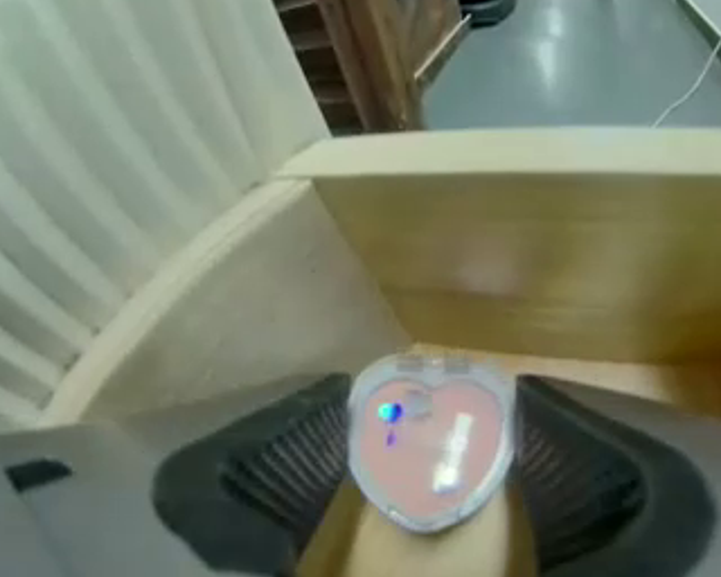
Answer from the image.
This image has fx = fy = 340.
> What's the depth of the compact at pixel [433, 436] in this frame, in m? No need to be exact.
0.11m
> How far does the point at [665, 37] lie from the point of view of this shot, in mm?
929mm
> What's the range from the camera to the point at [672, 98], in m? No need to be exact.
0.76m
